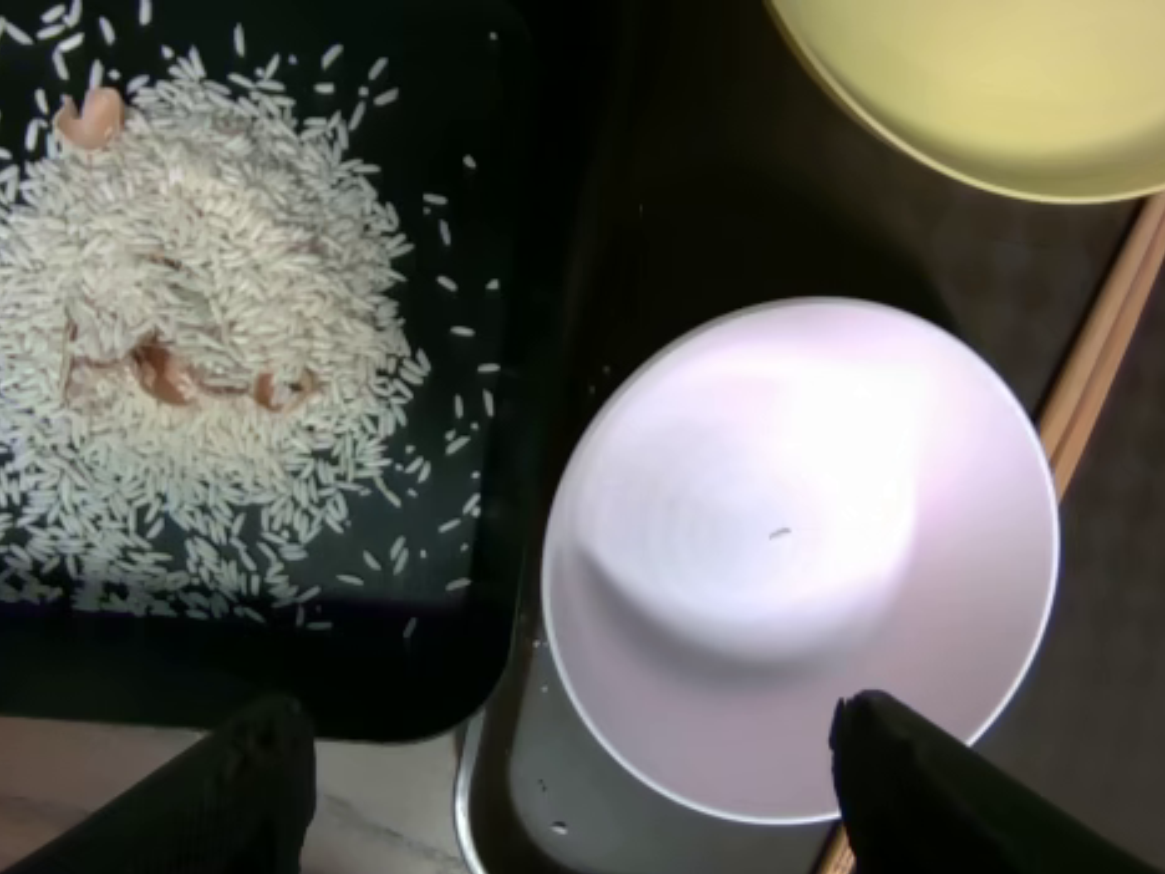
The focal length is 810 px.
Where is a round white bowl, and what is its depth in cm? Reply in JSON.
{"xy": [802, 531], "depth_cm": 22.4}
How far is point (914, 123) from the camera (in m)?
0.212
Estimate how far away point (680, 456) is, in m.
0.216
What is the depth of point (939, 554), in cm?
21.4
